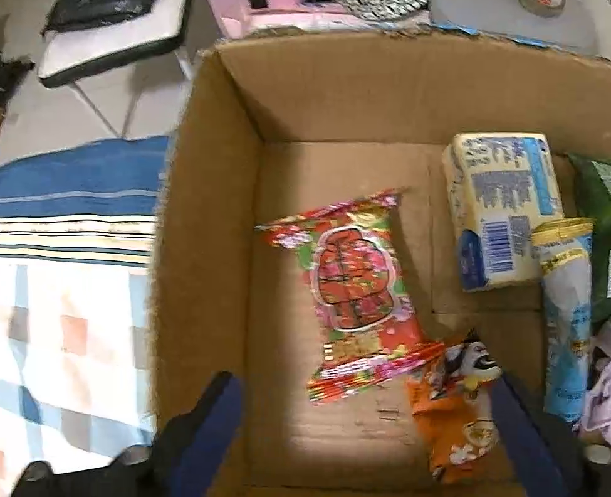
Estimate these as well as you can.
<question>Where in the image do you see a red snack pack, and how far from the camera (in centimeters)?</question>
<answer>356,283, 22 centimeters</answer>
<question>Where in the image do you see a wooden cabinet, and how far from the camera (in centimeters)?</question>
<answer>The camera can't see the wooden cabinet from here.</answer>
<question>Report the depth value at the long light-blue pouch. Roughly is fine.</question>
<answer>approximately 17 centimeters</answer>
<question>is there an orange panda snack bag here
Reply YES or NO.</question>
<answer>YES</answer>
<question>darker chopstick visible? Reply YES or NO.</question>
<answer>NO</answer>
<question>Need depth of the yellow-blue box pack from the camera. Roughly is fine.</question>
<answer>approximately 20 centimeters</answer>
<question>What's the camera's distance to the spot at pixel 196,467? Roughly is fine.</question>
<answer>approximately 8 centimeters</answer>
